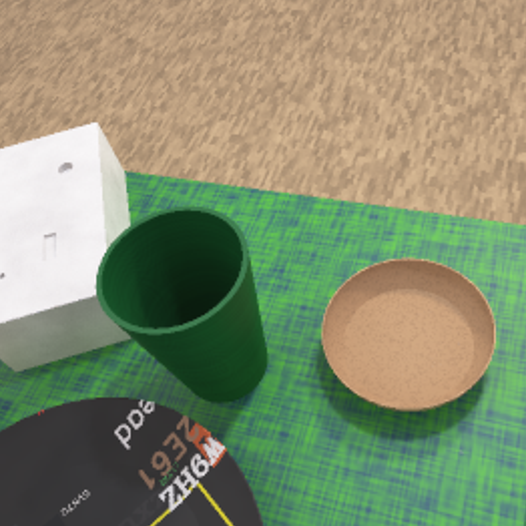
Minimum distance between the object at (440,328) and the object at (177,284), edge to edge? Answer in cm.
3.6

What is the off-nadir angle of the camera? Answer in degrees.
38

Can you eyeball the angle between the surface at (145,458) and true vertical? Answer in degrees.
69

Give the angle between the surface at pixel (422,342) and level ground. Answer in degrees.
0

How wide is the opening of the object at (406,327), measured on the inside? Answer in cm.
10.4

